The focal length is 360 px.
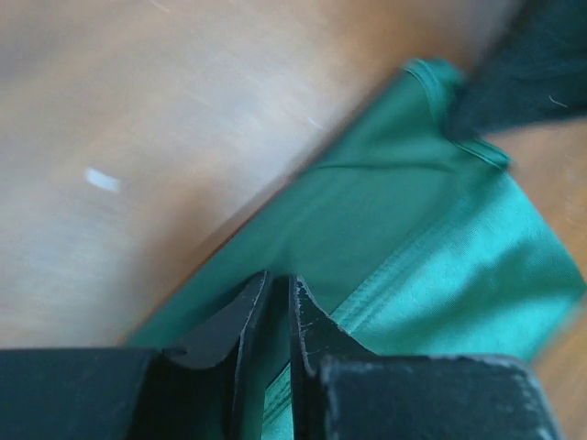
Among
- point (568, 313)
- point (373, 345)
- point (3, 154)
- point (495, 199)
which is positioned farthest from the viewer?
point (568, 313)

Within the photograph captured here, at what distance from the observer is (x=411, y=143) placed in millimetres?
162

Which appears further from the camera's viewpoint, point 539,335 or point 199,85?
point 539,335

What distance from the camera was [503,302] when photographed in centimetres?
18.6

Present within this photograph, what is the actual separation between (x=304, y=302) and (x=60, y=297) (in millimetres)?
93

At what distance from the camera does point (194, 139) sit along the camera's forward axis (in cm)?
14.2

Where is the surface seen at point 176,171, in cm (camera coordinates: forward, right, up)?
(14.1, -4.9, 2.0)

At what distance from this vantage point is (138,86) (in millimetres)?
134

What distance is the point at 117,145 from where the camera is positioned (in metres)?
0.13

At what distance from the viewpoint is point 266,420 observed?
0.502ft

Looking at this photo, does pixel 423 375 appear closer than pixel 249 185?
Yes

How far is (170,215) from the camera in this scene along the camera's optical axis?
142 millimetres

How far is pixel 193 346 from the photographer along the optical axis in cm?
7.6

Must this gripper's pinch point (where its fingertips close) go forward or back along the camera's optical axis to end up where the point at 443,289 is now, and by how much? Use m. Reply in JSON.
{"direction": "forward", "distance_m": 0.025}

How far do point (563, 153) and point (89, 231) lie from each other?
0.24 metres

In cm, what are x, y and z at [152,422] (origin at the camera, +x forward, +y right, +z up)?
(4.7, -2.0, -2.7)

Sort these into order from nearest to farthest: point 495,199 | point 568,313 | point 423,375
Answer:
point 423,375 < point 495,199 < point 568,313

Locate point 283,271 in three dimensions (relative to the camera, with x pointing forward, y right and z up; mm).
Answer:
(152, -7, -21)

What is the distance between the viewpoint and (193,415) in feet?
0.20

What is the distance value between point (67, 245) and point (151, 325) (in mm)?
44

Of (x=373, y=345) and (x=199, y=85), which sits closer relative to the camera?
(x=373, y=345)

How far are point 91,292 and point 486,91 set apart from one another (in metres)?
0.17

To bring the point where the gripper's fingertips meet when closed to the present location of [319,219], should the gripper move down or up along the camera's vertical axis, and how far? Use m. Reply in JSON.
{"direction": "up", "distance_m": 0.026}

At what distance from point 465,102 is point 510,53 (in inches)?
1.03

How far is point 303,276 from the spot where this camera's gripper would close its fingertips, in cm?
1.2

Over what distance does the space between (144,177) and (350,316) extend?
0.344 feet

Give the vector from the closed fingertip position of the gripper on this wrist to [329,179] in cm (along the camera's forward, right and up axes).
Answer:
(0.6, 2.1, 4.3)
